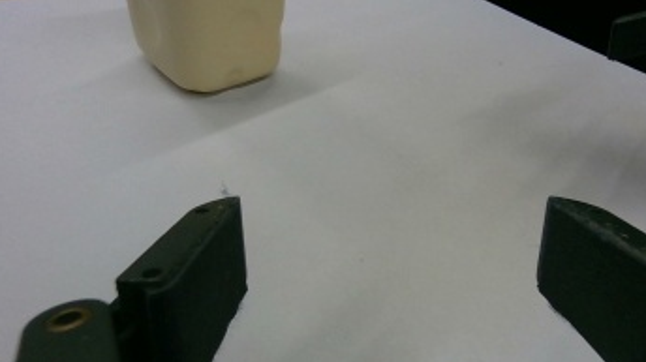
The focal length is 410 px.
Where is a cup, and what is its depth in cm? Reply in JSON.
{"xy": [207, 23], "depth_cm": 24.1}
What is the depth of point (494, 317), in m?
0.199
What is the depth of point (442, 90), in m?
0.353
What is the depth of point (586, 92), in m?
0.408
